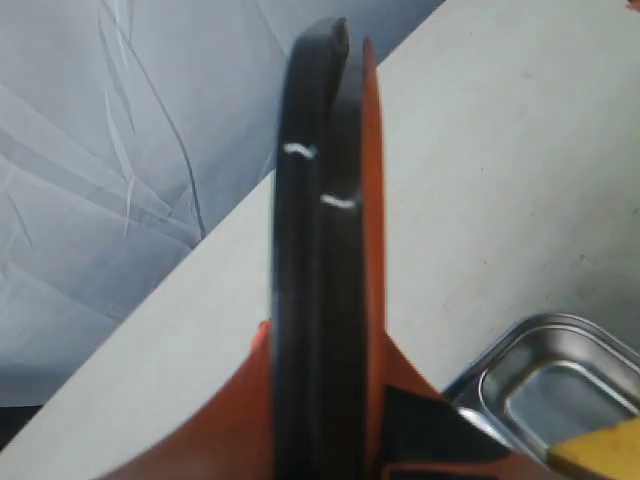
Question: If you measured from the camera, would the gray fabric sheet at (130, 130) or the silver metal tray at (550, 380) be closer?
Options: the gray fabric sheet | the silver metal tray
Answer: the silver metal tray

